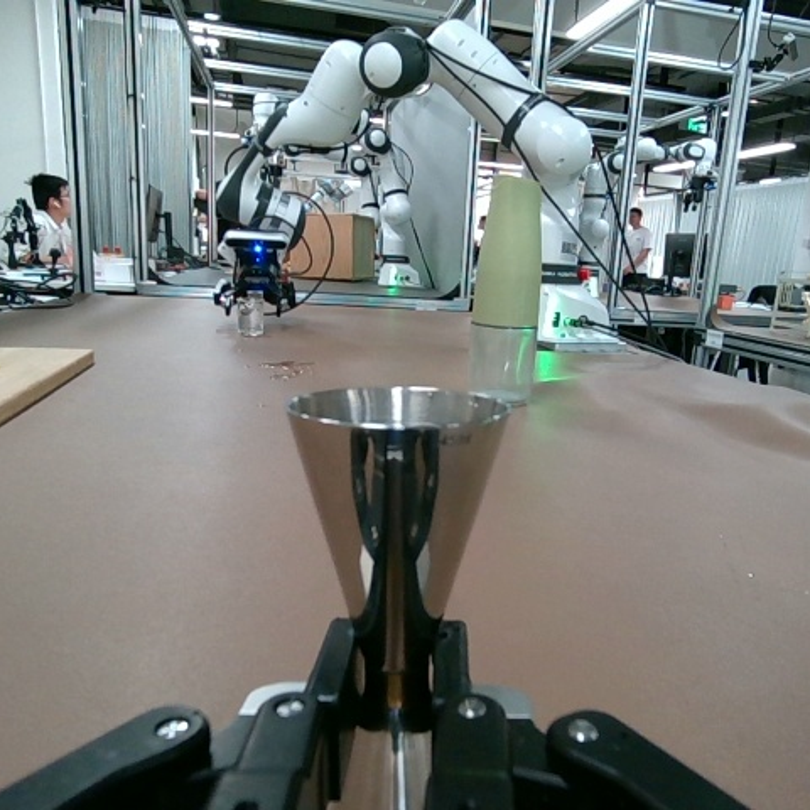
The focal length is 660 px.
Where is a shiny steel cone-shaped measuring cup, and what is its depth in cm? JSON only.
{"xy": [395, 459], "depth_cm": 11.5}
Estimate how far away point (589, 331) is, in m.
1.204
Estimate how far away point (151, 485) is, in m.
0.406
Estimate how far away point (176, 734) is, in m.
0.108
